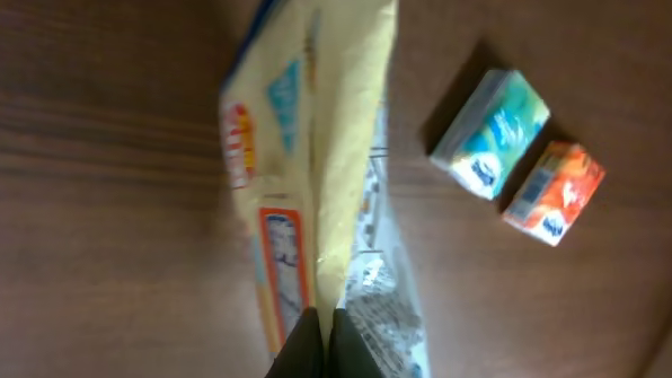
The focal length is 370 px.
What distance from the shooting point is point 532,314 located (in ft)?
1.277

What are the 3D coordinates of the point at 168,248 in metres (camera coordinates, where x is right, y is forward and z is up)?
(-0.097, 0.209, -0.035)

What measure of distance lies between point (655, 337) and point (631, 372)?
6.3cm

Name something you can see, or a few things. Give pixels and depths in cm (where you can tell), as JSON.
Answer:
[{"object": "yellow packet", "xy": [338, 138]}, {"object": "brown table", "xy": [100, 217], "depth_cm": 18.8}, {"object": "teal box", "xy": [491, 133], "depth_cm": 24.4}, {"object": "orange box", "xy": [553, 194], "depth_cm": 29.7}]

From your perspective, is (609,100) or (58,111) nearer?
(58,111)

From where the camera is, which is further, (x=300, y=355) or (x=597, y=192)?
(x=597, y=192)

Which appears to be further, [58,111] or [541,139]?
[541,139]

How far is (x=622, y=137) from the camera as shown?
0.351 m

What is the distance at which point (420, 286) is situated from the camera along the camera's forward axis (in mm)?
304

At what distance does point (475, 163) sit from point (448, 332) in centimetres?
17.8

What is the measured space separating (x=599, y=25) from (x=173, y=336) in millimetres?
385

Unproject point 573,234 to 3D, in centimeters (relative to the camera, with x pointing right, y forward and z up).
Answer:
(23.7, 37.0, -4.5)

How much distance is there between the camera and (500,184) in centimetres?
25.8

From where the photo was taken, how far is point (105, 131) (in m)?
0.177

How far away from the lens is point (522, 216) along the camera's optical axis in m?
0.302

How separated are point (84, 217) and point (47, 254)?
0.027m

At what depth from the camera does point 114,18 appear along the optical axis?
0.538 feet

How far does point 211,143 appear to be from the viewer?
200mm
